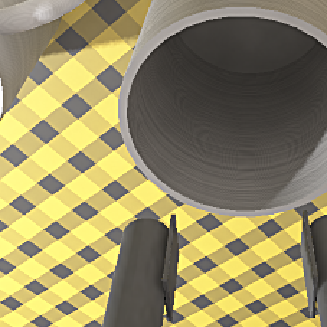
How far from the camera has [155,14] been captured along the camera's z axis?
0.210 m

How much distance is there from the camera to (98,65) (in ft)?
1.073

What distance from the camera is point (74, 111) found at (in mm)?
347

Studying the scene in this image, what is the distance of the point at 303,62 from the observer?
296mm

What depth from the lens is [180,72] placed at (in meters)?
0.286
